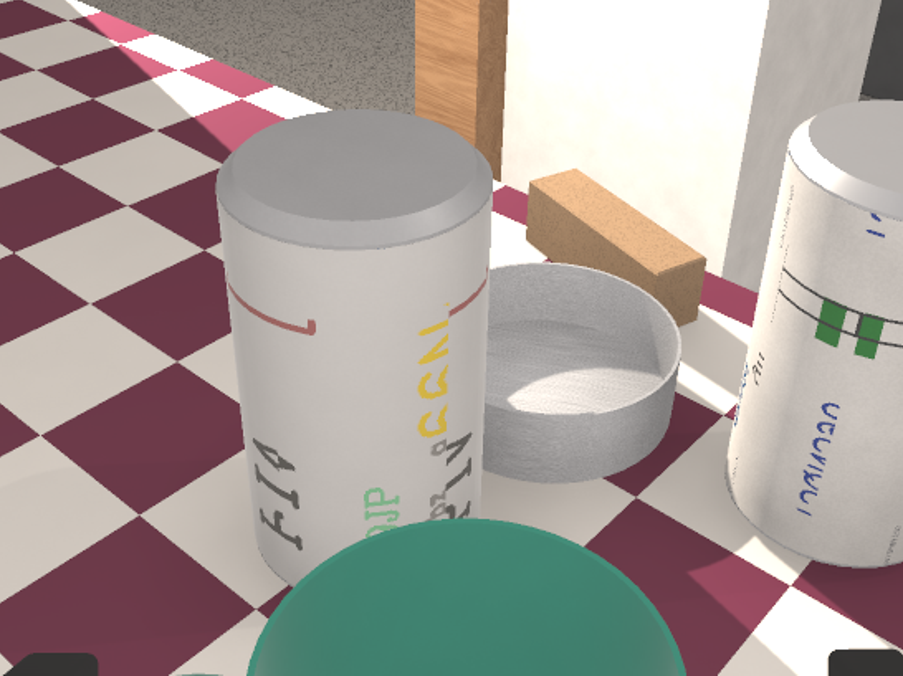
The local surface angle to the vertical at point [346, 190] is 90 deg.
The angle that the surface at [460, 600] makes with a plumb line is 5 deg.
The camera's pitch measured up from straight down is 54 deg.
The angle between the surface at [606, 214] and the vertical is 90 deg.
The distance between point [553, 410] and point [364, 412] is 0.122 m.
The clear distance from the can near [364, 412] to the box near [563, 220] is 0.104 m.
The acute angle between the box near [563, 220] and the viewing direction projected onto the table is 32 deg.
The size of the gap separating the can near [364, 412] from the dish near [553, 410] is 0.008 m.
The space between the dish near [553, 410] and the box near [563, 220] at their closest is 0.009 m.
